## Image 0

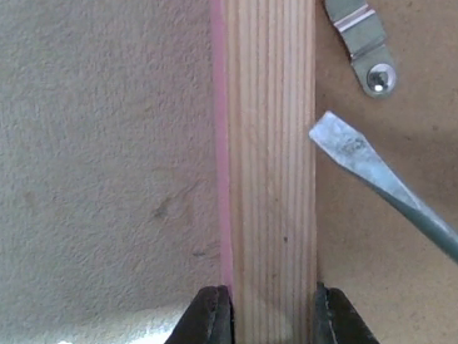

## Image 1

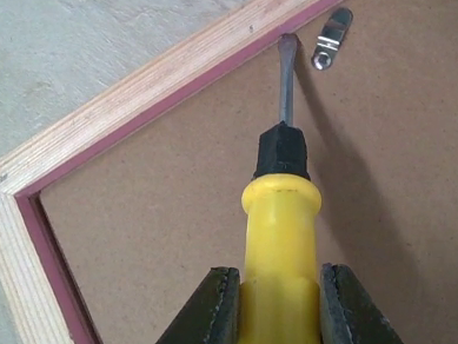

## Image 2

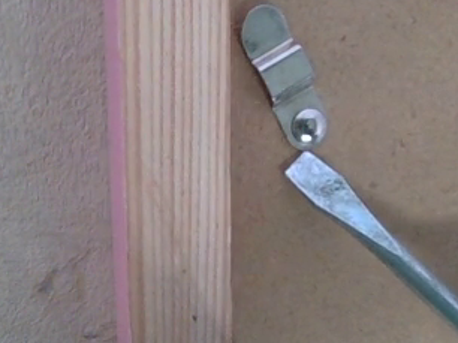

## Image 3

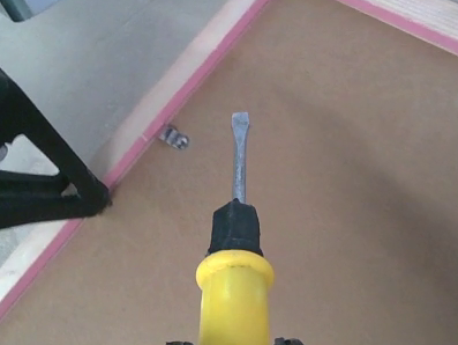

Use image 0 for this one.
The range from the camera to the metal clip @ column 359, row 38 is 0.088 m.
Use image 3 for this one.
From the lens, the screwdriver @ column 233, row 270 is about 0.102 m away.
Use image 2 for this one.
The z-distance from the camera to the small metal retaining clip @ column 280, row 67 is 0.093 m.
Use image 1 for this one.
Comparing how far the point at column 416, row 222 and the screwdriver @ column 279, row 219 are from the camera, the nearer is the screwdriver @ column 279, row 219.
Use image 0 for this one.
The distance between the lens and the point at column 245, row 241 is 0.083 m.
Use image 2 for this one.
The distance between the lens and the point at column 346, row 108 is 0.097 m.
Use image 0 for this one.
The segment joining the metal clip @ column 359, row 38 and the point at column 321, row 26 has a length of 0.008 m.
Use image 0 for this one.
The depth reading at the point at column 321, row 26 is 0.088 m.
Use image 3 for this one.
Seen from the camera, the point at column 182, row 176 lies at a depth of 0.215 m.
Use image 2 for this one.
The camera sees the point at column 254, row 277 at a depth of 0.100 m.
